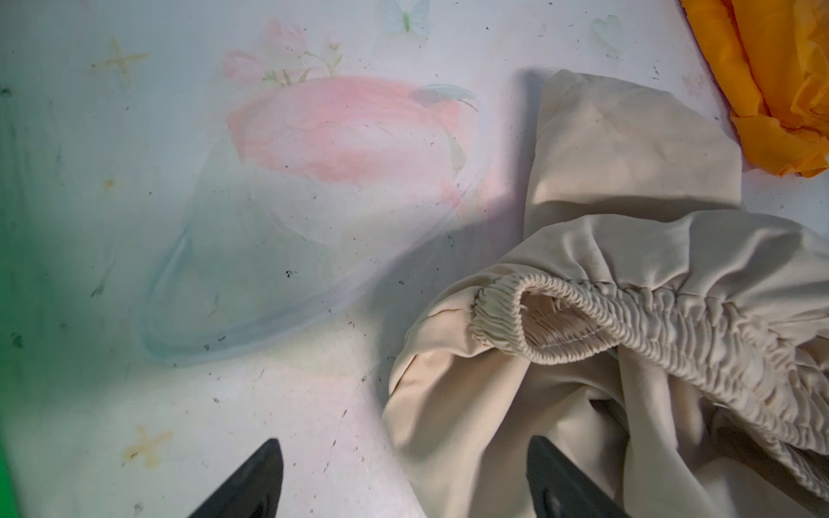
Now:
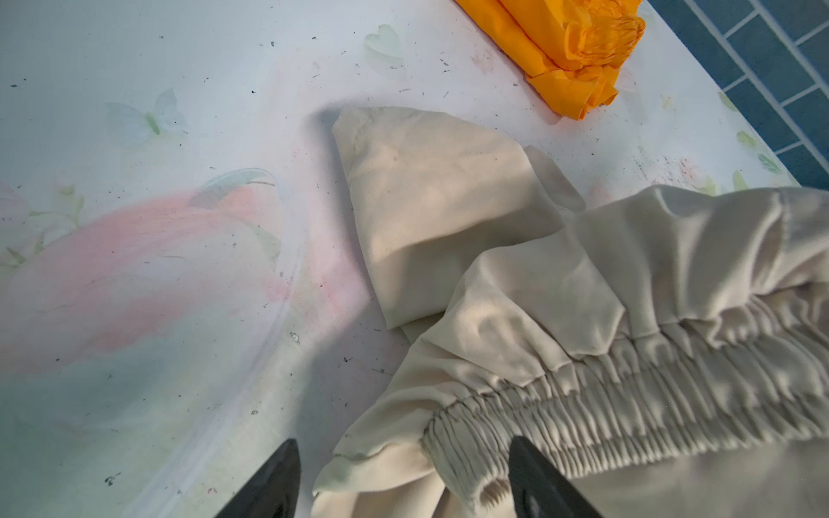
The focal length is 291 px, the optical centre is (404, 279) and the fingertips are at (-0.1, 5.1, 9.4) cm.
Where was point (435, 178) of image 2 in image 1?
[630, 152]
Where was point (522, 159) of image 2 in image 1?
[736, 165]
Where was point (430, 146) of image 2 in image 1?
[640, 120]
